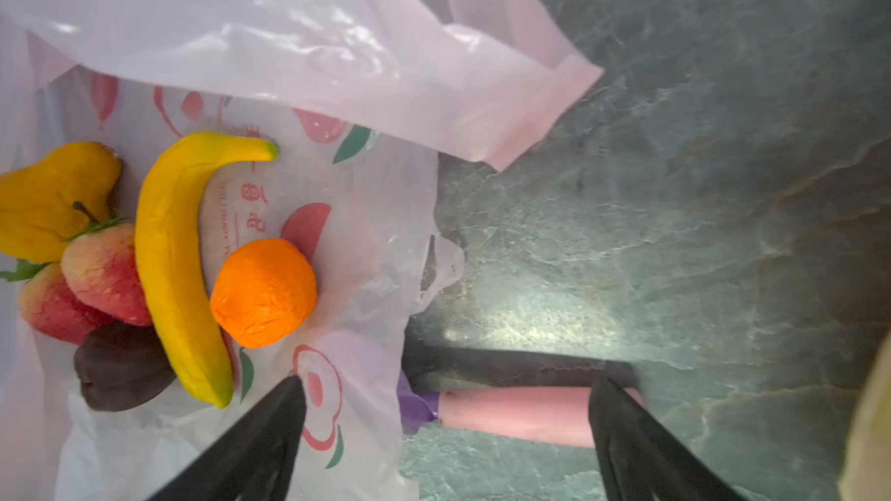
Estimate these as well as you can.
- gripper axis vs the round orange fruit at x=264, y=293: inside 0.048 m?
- No
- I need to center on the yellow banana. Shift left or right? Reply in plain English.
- The answer is left.
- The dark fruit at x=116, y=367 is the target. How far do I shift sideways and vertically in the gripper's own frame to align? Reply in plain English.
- It's 0.225 m left and 0.103 m down.
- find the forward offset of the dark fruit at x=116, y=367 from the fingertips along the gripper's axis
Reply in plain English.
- Approximately 0.093 m.
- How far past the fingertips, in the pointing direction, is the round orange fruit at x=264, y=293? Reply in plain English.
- 0.092 m from the fingertips.
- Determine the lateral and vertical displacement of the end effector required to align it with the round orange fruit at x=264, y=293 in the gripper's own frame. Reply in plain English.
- It's 0.107 m left and 0.041 m down.
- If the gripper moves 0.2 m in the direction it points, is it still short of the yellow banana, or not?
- No
